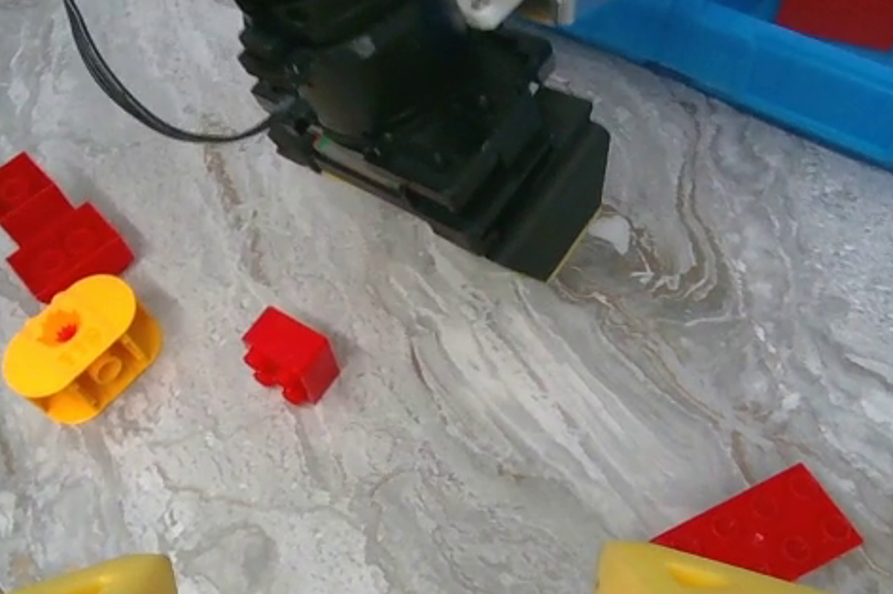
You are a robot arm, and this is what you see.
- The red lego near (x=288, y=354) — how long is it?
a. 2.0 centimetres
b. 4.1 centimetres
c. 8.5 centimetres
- b
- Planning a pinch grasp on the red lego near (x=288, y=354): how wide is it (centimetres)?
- 2.8 centimetres.
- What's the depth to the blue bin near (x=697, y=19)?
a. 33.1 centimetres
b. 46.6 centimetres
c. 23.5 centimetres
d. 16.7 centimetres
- a
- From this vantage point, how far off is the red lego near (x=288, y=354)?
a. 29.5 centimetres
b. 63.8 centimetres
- a
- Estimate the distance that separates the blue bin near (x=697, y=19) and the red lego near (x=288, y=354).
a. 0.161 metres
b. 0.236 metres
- b
